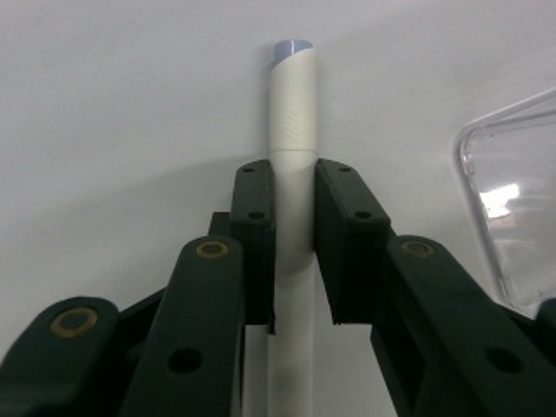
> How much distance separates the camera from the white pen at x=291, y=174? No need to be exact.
10 centimetres
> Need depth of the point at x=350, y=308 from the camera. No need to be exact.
8 centimetres
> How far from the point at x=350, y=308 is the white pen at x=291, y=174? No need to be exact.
4 centimetres
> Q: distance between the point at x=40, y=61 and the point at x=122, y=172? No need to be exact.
4 centimetres
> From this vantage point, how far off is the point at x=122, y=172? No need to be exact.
11 centimetres
